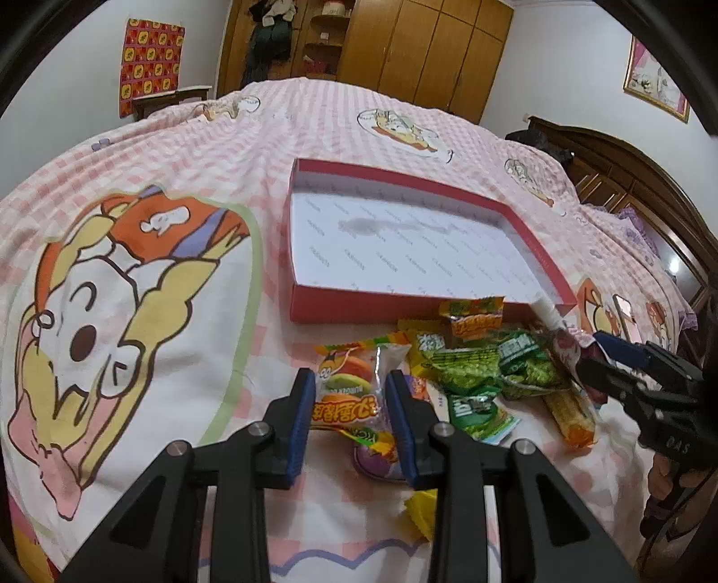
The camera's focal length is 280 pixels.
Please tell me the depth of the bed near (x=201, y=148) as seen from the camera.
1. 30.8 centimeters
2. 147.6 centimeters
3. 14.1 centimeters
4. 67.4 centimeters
1.
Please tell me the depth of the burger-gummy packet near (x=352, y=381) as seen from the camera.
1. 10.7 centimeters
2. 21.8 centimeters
1.
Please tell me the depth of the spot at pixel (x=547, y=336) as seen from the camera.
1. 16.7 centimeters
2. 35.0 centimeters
1.
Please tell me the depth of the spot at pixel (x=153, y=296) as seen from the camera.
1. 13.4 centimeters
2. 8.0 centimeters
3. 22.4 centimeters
1.
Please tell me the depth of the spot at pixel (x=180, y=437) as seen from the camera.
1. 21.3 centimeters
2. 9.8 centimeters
2.
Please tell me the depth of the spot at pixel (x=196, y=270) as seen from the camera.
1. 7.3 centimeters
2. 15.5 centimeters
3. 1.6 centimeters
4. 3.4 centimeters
2.
